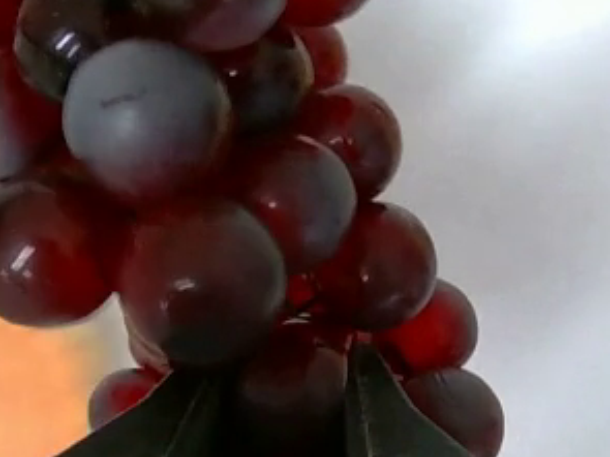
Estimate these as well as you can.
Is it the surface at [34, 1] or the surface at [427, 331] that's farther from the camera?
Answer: surface at [427, 331]
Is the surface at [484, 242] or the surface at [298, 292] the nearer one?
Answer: surface at [298, 292]
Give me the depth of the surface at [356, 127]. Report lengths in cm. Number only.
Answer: 13.0
